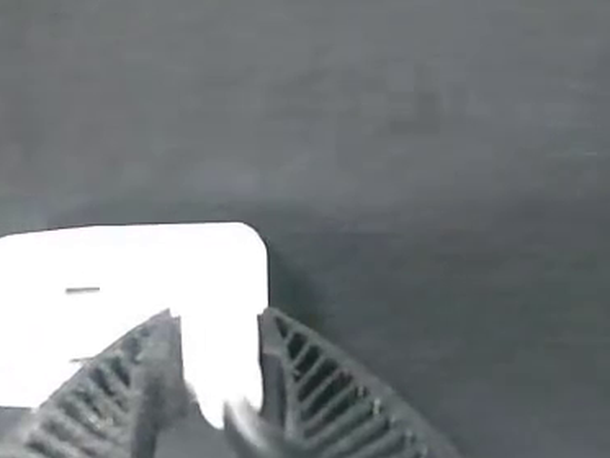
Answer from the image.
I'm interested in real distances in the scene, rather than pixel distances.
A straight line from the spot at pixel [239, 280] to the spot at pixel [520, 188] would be 2.1 inches long.
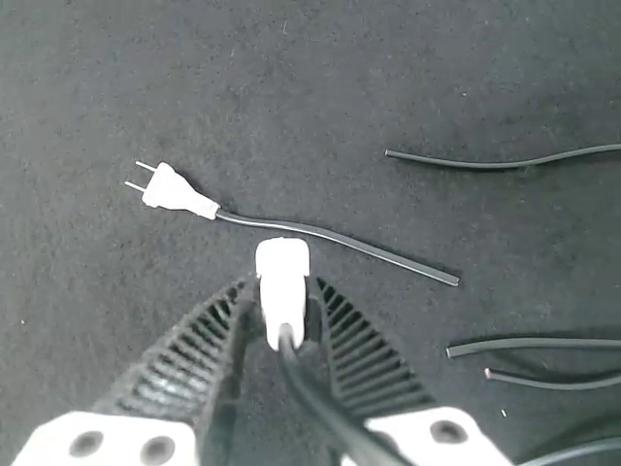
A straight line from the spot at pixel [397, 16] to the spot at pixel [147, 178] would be 6.4 inches long.
